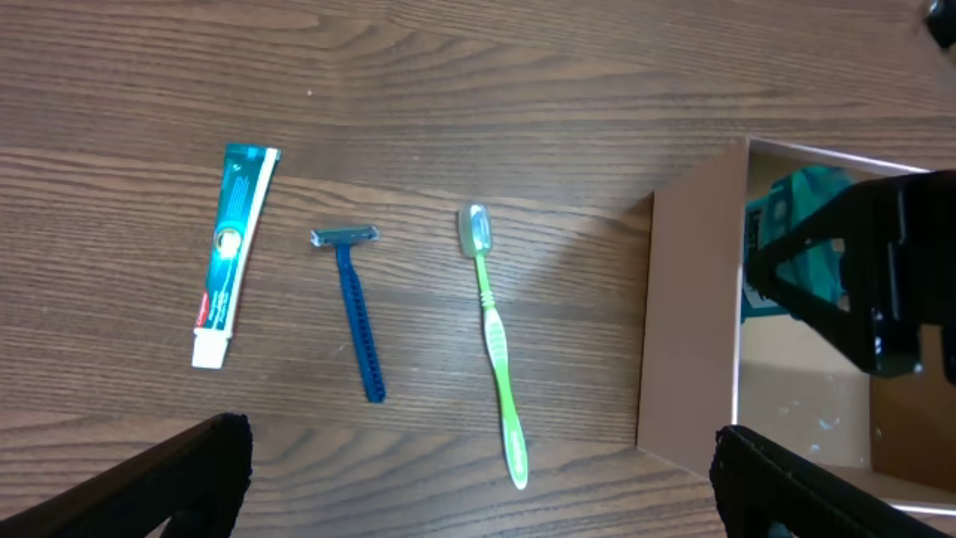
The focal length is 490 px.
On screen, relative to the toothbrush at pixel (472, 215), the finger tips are lower.
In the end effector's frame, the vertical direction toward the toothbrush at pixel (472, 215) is down.
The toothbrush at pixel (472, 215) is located 23.1 cm from the end effector's fingertips.
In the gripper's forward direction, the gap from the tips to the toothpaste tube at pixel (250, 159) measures 24.3 cm.
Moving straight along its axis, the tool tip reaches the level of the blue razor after 21.5 cm.
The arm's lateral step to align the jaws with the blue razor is 8.9 cm left.
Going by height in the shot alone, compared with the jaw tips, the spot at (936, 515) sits lower.
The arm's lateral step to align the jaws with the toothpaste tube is 14.9 cm left.
